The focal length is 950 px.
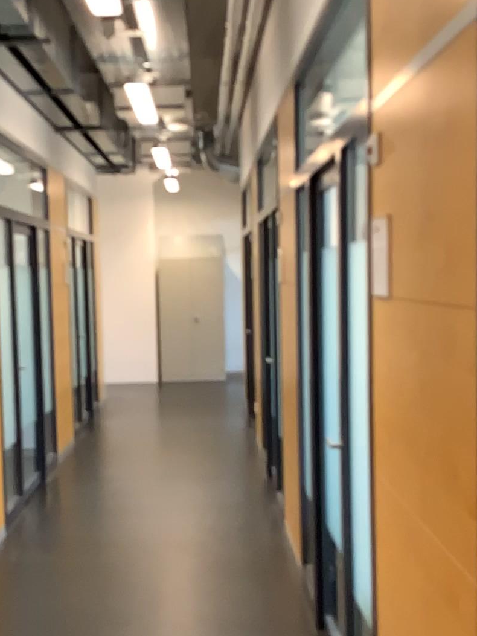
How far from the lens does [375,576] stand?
2.64 metres

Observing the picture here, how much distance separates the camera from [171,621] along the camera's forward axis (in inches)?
173

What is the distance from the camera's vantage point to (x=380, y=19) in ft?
7.73

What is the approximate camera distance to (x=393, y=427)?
8.21 feet

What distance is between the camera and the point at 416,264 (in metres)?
2.17

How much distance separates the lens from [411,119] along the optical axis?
2.19 meters

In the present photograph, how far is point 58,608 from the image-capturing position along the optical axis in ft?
14.9

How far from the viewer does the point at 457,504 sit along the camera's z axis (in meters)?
1.86

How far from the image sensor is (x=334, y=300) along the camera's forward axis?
4009mm
